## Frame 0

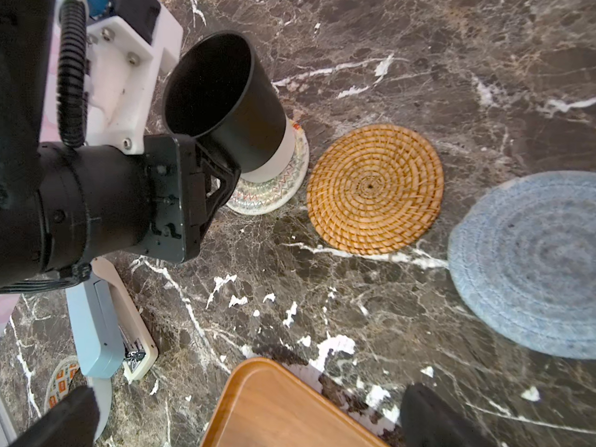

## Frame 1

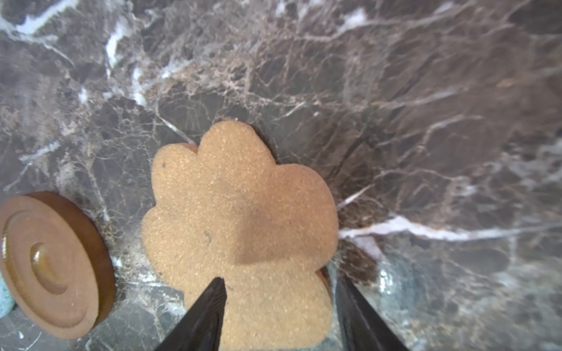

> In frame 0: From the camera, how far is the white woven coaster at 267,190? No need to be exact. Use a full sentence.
The depth of the white woven coaster at 267,190 is 12 in.
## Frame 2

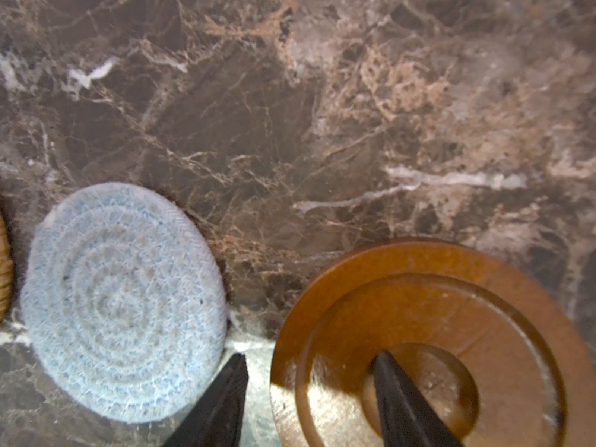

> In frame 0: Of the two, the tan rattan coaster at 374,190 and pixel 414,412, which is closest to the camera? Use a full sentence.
Comparing the tan rattan coaster at 374,190 with pixel 414,412, the nearer to the camera is pixel 414,412.
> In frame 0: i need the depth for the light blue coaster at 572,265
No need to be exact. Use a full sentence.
The estimated depth of the light blue coaster at 572,265 from the camera is 8 in.
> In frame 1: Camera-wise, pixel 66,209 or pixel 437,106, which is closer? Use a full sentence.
Measured from the camera, the closer of pixel 66,209 and pixel 437,106 is pixel 437,106.
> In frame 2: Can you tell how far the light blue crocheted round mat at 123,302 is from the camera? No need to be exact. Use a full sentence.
The light blue crocheted round mat at 123,302 lies at roughly 5 in from the camera.
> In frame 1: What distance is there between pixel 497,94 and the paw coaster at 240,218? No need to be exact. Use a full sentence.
The real-world distance between pixel 497,94 and the paw coaster at 240,218 is approximately 5 in.
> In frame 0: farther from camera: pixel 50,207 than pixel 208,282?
Nope.
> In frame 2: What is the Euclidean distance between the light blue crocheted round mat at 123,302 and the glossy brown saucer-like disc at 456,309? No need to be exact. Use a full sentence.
In the real scene, the light blue crocheted round mat at 123,302 and the glossy brown saucer-like disc at 456,309 are separated by 5 in, point to point.
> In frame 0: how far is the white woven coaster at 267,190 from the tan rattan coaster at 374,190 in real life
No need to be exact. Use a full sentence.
The distance separating the tan rattan coaster at 374,190 and the white woven coaster at 267,190 is roughly 4 in.
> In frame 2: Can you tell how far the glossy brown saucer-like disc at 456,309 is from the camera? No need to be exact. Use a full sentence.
The camera's distance to the glossy brown saucer-like disc at 456,309 comes out to 3 in.
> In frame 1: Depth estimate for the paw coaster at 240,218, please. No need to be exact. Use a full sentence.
The range from the camera to the paw coaster at 240,218 is 4 in.
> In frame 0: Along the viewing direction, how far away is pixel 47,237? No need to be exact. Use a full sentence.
The scene depth at pixel 47,237 is 4 in.
